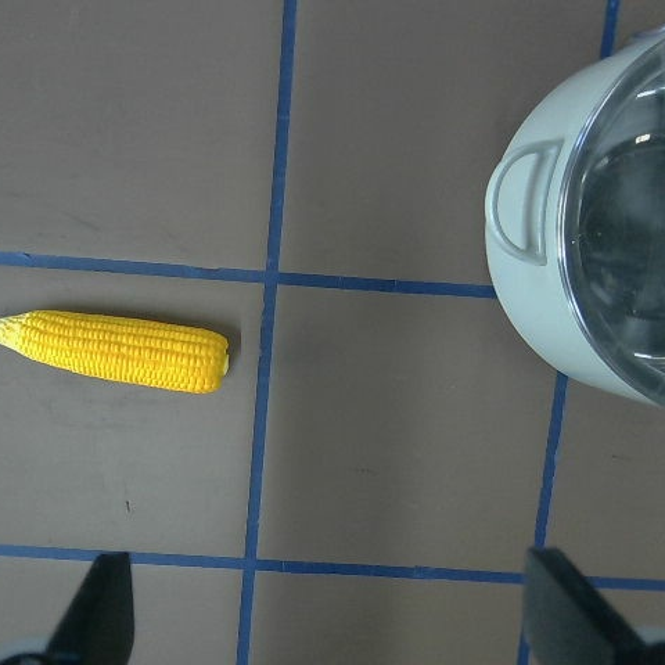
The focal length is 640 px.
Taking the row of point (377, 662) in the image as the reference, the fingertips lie above it.
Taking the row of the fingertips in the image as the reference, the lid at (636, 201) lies above it.
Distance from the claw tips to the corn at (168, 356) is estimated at 31.5 cm.
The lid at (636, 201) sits 42.1 cm from the gripper's fingertips.
